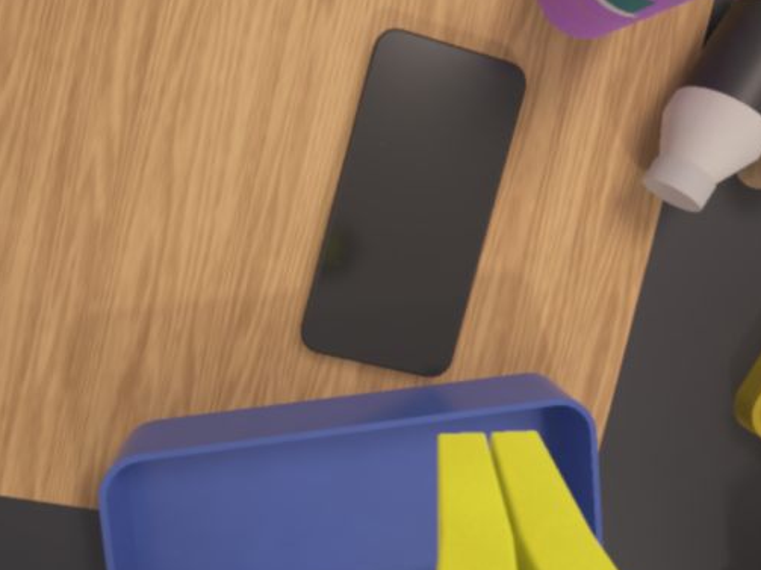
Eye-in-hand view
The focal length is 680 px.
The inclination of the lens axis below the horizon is 77 deg.
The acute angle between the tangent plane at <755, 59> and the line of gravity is 60 deg.
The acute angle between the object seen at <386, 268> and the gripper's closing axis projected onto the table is 73 deg.
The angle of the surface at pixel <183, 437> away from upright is 0 deg.
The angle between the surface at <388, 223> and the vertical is 90 deg.
